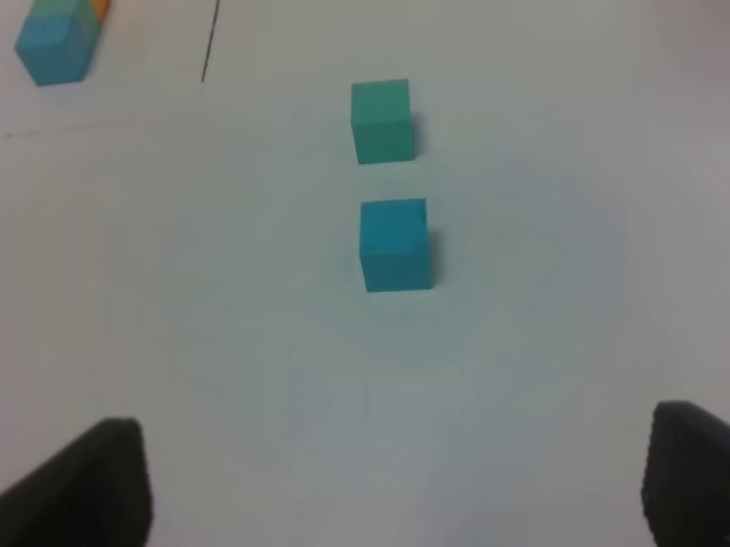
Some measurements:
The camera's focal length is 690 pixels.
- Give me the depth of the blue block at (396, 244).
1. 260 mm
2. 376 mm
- 2. 376 mm
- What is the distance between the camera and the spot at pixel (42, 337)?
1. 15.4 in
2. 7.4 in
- 1. 15.4 in
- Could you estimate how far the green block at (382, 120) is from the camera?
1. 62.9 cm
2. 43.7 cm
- 2. 43.7 cm
